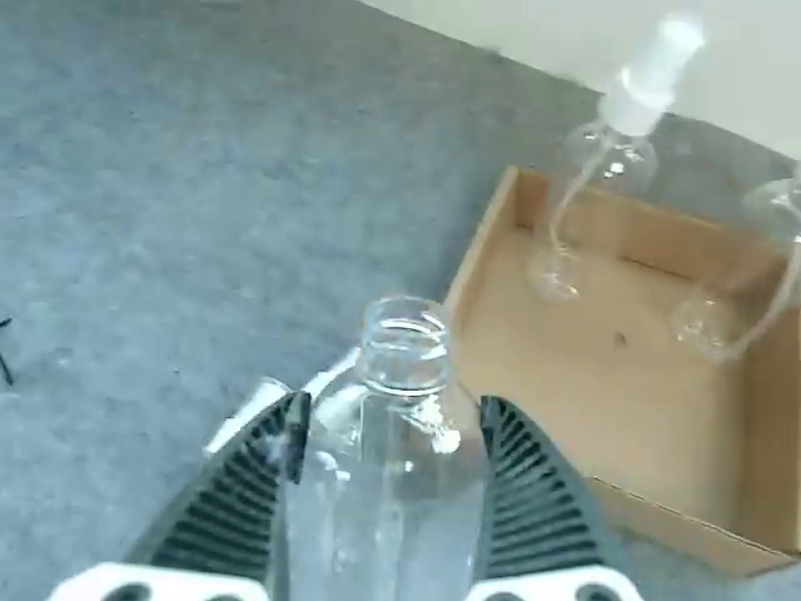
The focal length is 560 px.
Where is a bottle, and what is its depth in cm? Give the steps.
Pixel: (607, 155)
Edge pixels: (569, 134), (652, 175)
Apparent size = √((652 - 569)² + (175 - 134)²) = 93 px
Actual size ≈ 4.0 cm
Distance = focal length × actual size / apparent size = 560 × 4.0 / 93 = 24.1 cm
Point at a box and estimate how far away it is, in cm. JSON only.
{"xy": [685, 441], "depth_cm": 26.1}
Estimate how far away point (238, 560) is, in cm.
7.9
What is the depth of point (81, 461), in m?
0.246
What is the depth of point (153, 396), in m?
0.265
